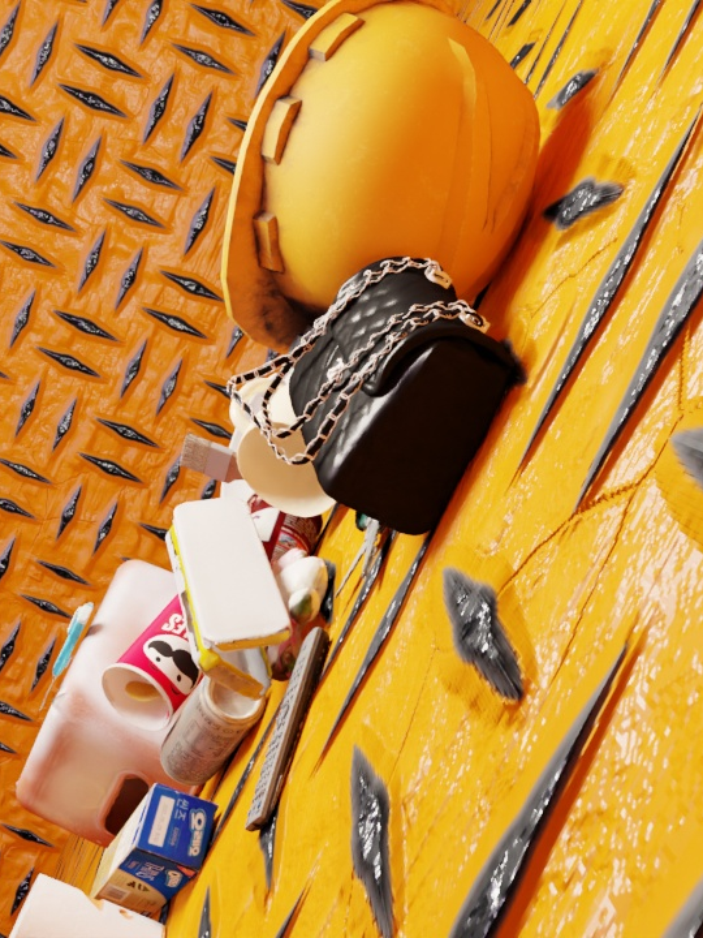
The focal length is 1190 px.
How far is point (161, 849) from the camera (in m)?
0.94
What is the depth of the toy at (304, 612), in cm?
88.9
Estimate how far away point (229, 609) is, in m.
0.86
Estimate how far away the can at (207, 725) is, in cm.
96.8
